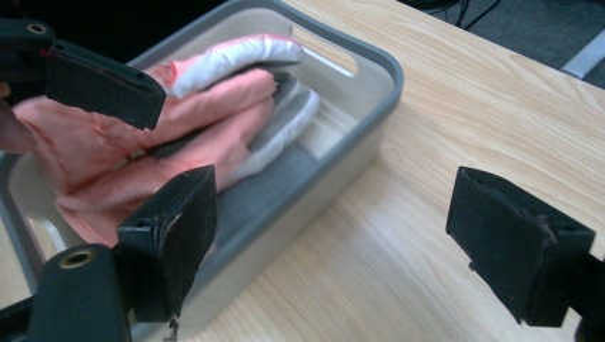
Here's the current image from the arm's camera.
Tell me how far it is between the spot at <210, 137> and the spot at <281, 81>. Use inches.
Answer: 3.8 in
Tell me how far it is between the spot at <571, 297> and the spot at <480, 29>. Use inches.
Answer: 57.9 in
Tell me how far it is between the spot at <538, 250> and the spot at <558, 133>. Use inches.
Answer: 11.3 in
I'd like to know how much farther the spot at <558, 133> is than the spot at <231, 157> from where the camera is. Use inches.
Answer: 2.2 in
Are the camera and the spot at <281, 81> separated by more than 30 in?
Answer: no
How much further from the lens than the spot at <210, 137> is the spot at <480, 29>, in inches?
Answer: 40.0 in
